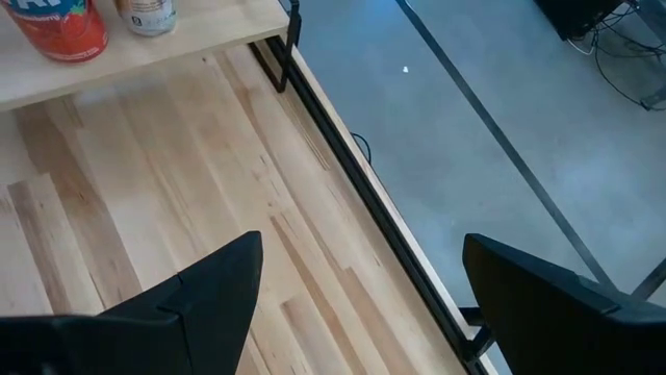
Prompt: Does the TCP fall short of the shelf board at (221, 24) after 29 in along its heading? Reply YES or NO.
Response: NO

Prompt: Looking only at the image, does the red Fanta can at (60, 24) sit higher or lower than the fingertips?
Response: higher

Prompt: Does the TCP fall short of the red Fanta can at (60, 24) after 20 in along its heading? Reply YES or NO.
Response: NO

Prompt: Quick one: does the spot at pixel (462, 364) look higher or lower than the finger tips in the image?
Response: lower

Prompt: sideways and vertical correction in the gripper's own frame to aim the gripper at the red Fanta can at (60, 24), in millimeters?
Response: left by 259 mm / up by 87 mm

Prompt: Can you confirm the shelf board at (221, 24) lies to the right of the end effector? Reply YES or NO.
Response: NO

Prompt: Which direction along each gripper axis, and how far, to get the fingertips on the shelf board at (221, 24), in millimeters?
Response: left by 154 mm / up by 98 mm / forward by 350 mm

